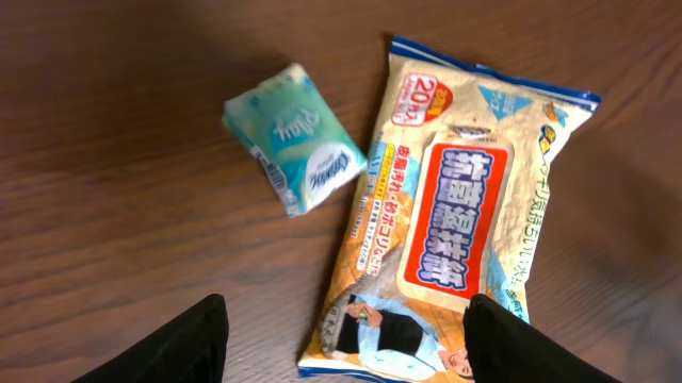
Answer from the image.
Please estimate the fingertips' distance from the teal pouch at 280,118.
11.9 cm
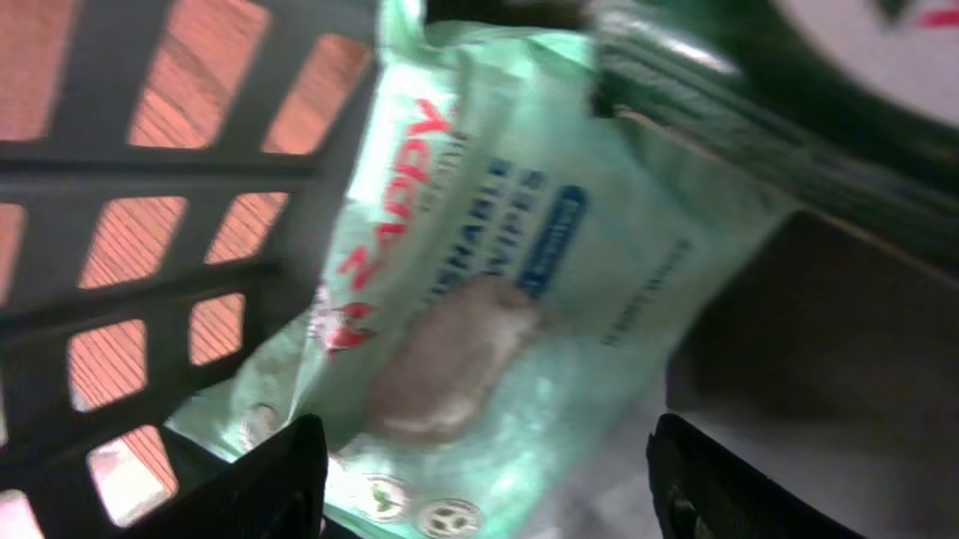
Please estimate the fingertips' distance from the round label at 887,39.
8.4 cm
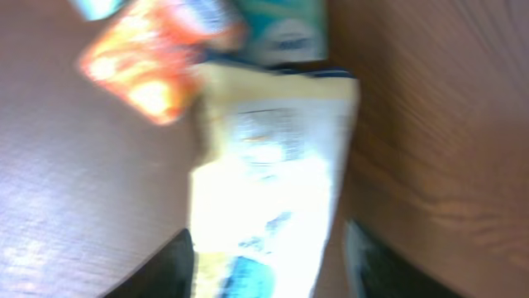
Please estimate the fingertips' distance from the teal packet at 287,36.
12.4 cm
